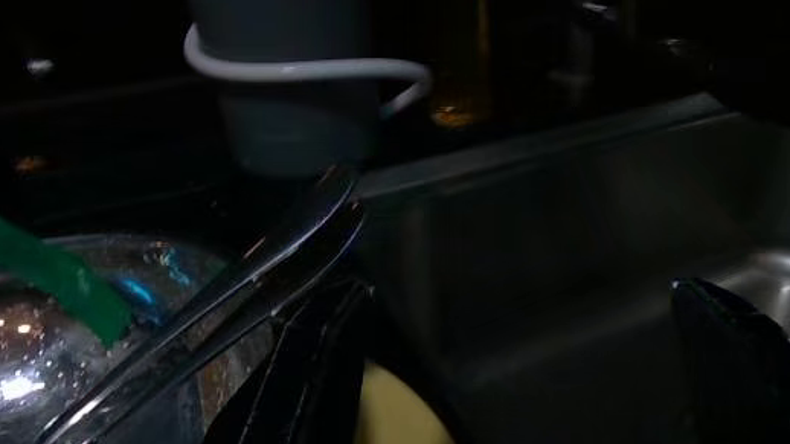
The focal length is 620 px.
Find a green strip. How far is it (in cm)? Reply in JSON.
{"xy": [44, 275], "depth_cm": 19.5}
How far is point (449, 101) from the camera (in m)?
0.48
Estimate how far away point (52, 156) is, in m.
0.43
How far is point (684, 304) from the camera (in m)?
0.10
